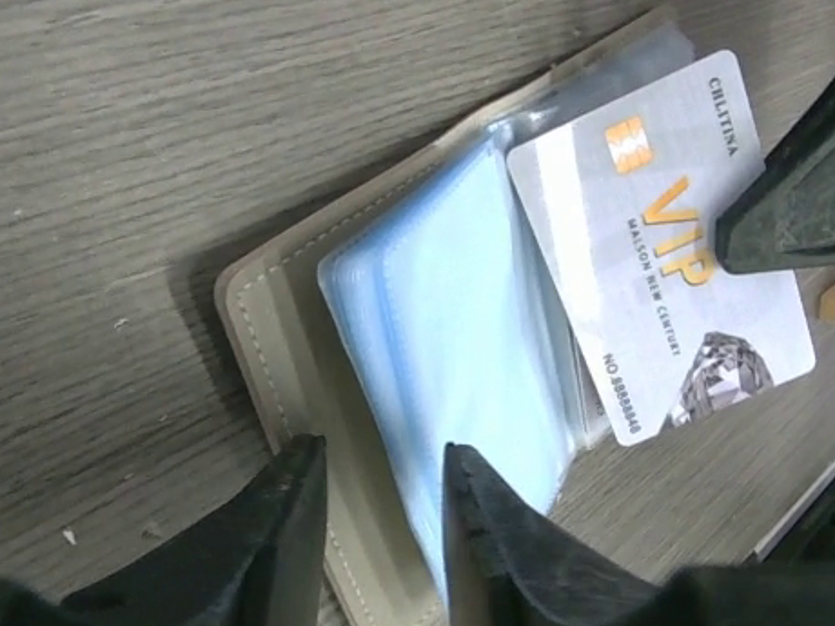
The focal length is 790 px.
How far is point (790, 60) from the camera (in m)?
0.275
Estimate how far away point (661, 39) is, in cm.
20.1
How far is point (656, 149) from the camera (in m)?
0.179
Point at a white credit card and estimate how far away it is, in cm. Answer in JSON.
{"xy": [690, 331], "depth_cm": 19.2}
